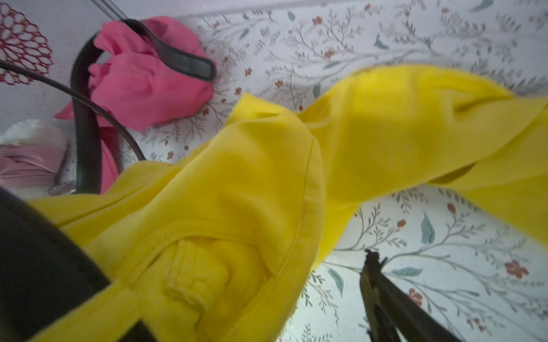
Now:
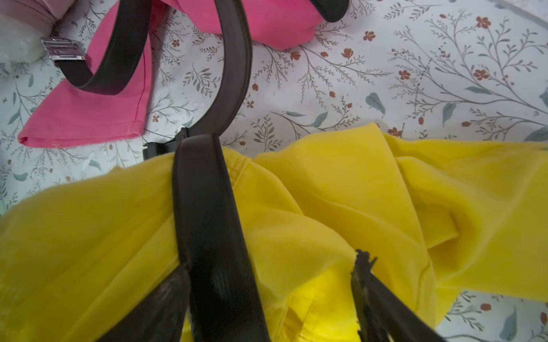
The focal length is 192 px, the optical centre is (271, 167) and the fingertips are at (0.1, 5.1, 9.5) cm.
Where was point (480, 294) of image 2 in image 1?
[393, 215]
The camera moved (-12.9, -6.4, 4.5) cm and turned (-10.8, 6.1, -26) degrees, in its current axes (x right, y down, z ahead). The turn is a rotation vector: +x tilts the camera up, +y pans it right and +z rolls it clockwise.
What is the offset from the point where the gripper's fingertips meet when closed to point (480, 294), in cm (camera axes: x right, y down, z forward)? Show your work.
In image 1: (393, 215)
Lens distortion: small
Without the rotation = (393, 215) rotated by (10.8, -6.1, 26) degrees = (340, 217)
Shift in x = 340 - 480 = -140 px
Pixels from centre = 340 - 271 = 69 px
Depth = (focal length × move right - pixels from centre × move ahead) / shift = (192 × (-12.9) - 69 × 4.5) / (-140) = (-2476.8 - 310.5) / (-140) = -2787.3 / (-140) = 19.9 cm
Right of the camera ≈ 21.7 cm
Down from the camera ≈ 12.4 cm
From the fingertips = (right, down, depth) - fingertips = (21.7, 12.4, 19.9) - (0.1, 5.1, 9.5) = (21.6, 7.3, 10.4) cm
Would closing now pinch that exact spot? no
